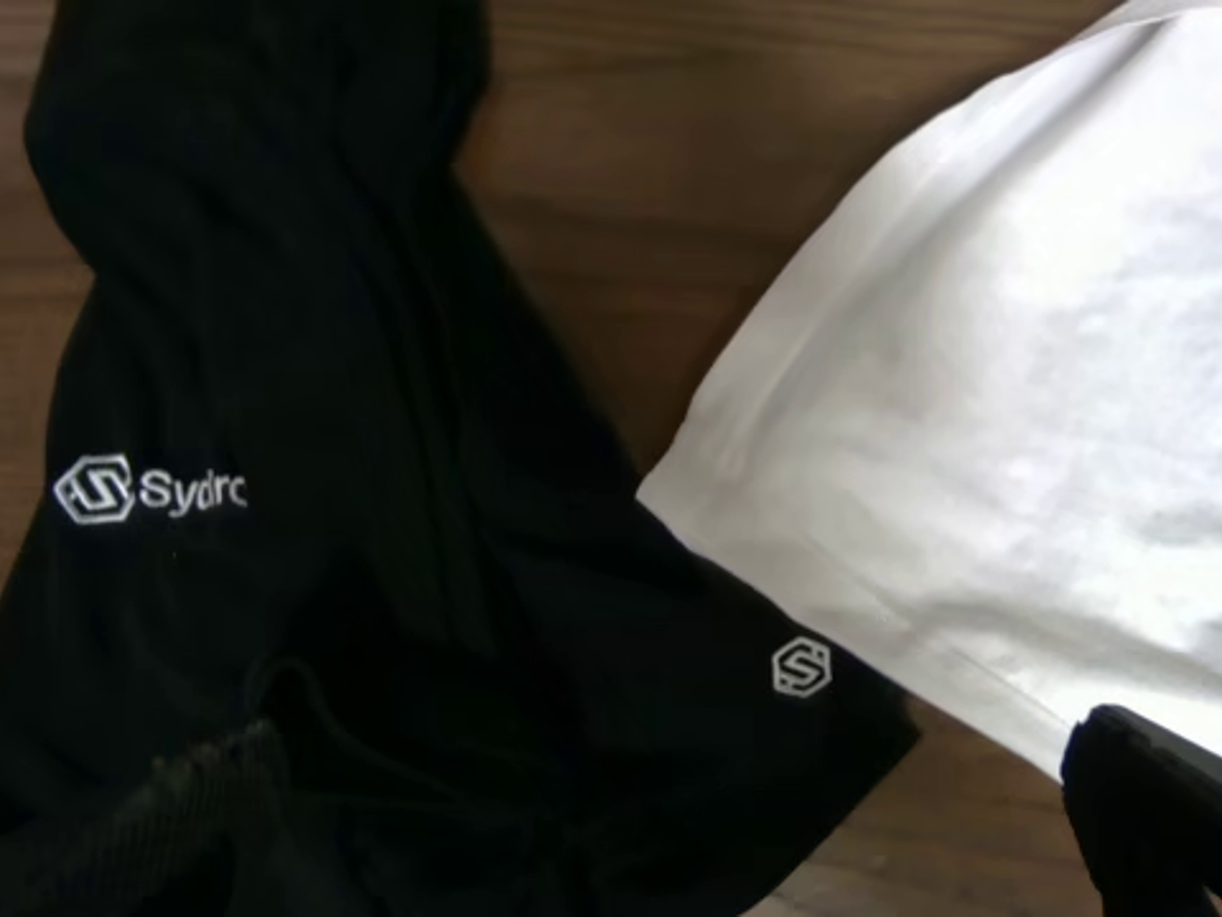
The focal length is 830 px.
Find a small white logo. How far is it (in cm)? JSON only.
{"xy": [98, 495], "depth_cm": 25.3}
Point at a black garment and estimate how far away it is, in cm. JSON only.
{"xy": [347, 551], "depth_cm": 24.4}
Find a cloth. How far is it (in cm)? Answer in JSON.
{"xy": [1075, 449], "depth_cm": 26.6}
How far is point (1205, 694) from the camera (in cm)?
25.3
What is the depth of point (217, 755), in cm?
8.1
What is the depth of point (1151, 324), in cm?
27.2
